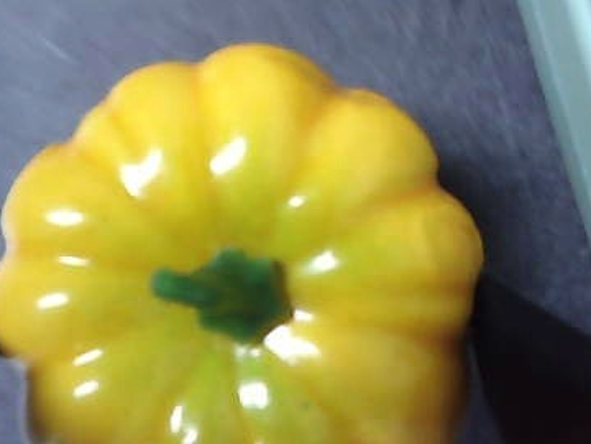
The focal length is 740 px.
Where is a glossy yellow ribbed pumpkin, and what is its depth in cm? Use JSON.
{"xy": [233, 293], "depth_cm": 9.7}
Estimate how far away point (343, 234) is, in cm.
10.2
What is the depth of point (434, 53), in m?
0.18
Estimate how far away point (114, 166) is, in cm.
10.5
